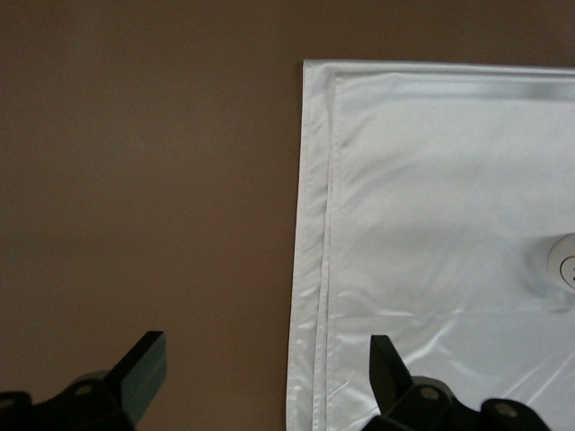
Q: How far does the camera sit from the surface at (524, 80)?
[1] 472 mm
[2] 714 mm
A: 1
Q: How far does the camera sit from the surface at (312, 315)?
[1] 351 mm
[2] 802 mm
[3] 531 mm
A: 3
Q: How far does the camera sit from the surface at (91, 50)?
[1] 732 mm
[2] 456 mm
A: 2
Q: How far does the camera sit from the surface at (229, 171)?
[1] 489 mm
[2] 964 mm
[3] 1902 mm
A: 1
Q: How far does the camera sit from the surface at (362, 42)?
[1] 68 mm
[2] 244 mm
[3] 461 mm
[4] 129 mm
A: 3
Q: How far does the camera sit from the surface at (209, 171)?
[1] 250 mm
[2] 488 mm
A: 2
